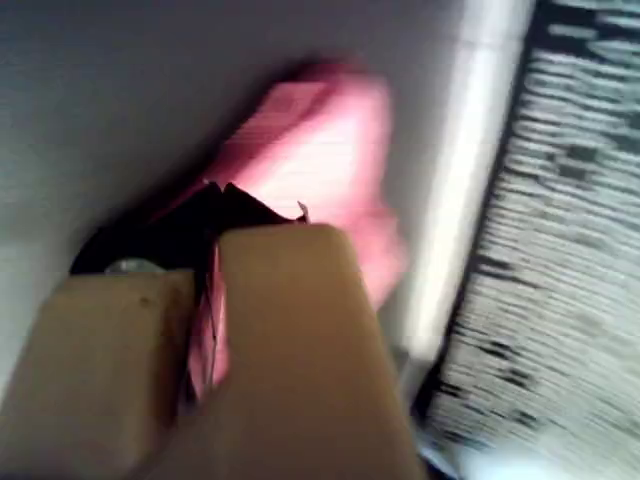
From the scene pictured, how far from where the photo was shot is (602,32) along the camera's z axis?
0.480 metres

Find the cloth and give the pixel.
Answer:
(311, 150)

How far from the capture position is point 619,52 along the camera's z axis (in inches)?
19.01

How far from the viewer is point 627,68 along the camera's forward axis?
488 mm
